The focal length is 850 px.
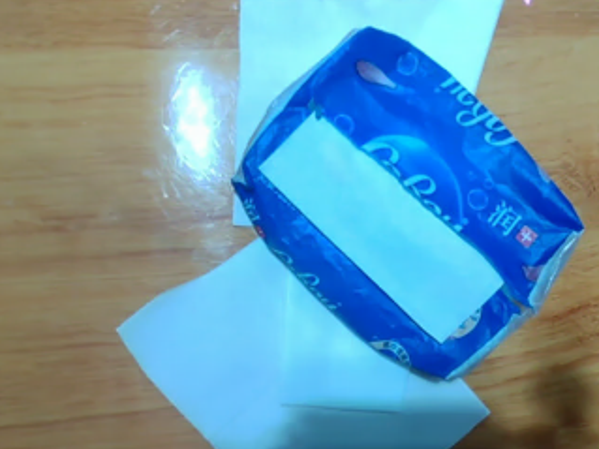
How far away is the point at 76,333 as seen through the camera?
0.424m

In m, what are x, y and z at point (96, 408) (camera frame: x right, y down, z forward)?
(-0.102, 0.093, 0.423)

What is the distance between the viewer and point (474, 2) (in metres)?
0.429

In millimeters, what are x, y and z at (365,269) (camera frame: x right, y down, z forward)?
(30, 20, 385)

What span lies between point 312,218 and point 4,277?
0.530 feet

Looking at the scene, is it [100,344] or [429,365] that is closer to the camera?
[429,365]

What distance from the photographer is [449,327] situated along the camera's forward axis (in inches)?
15.05

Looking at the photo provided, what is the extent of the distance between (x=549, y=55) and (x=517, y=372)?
159mm

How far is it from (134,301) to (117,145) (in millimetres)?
78

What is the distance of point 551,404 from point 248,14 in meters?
0.247

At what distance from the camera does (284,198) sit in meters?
0.383

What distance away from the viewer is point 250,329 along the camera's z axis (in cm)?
42.1

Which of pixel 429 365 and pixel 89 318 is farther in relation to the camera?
pixel 89 318

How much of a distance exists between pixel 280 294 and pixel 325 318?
0.026 metres

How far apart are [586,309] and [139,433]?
23.3 centimetres

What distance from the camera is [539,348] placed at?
42.7 cm

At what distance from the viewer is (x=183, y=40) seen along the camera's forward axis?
428 millimetres

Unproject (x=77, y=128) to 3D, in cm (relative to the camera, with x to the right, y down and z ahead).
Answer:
(-11.1, -4.8, 42.6)

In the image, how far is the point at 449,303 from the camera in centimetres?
38.2

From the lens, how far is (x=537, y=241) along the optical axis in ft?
1.284

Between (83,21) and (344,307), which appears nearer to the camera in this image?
(344,307)
